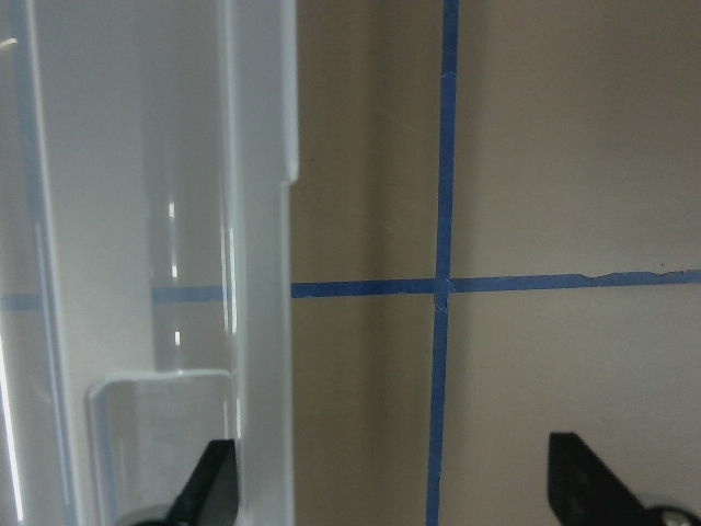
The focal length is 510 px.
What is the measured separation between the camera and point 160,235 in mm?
312

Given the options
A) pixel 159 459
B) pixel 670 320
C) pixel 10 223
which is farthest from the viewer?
pixel 670 320

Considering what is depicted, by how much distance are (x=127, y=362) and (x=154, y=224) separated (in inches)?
3.57

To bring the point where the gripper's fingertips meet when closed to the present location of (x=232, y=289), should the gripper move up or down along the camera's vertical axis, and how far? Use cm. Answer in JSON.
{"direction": "up", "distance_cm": 4.1}

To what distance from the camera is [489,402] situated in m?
0.37

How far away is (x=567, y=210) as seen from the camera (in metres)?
0.35

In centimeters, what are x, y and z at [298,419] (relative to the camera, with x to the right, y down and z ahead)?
(-3.7, 10.7, 35.0)

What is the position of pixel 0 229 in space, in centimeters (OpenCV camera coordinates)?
(-20.6, -2.0, 29.7)

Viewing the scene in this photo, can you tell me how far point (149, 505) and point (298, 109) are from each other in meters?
0.28

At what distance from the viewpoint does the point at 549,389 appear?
375 mm

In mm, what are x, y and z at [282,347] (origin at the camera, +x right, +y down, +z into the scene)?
(-47, 56, 338)

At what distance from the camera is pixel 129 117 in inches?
11.67

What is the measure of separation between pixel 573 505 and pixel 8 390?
0.33 m

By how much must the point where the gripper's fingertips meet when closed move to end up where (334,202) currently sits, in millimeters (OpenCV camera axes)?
(-23, -96, 164)

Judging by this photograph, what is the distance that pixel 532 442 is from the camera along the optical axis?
0.38 meters

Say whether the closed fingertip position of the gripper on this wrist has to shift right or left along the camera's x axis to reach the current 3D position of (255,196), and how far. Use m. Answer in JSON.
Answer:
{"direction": "left", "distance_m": 0.072}

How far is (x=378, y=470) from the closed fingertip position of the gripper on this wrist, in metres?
0.23

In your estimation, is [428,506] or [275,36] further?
[428,506]

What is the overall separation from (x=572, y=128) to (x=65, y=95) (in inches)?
12.34

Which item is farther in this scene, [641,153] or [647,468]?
[647,468]

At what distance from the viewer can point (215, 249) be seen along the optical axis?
1.046 feet

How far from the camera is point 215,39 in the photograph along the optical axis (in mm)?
295

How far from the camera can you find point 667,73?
0.34 meters

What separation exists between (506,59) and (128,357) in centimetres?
30.5

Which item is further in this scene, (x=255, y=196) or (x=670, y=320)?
(x=670, y=320)

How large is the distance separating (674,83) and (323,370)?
1.006ft

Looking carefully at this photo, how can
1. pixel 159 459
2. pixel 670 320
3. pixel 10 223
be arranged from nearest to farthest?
pixel 10 223, pixel 159 459, pixel 670 320
